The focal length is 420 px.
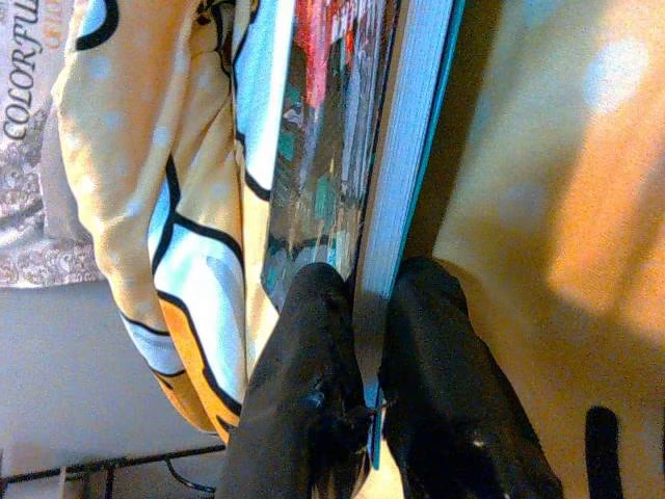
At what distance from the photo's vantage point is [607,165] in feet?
0.23

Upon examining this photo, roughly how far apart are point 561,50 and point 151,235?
0.23m

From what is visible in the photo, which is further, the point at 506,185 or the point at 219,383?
the point at 219,383

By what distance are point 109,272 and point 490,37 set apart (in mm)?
268

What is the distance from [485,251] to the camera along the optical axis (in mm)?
89

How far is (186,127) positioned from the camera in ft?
0.78

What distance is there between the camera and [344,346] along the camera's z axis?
0.07 metres

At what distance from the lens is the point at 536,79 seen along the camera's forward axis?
76 millimetres

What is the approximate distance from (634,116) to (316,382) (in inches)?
2.57

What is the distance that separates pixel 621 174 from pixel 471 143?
0.03 meters

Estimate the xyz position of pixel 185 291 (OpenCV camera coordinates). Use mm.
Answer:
(-87, 27, 249)

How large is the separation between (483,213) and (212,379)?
0.638ft

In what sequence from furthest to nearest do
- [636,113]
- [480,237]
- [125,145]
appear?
1. [125,145]
2. [480,237]
3. [636,113]

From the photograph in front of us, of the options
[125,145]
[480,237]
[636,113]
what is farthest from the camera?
[125,145]

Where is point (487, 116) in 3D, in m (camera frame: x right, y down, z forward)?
(0.030, -0.025, 0.081)

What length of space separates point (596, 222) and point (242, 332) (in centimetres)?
19.4

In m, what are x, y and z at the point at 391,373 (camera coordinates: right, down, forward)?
(0.011, 0.023, 0.077)

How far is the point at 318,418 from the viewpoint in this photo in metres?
0.06

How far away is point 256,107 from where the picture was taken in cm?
22.5

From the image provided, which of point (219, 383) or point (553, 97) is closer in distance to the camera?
point (553, 97)

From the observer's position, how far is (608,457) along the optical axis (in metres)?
0.08

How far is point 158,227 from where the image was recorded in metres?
0.25

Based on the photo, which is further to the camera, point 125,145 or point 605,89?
point 125,145
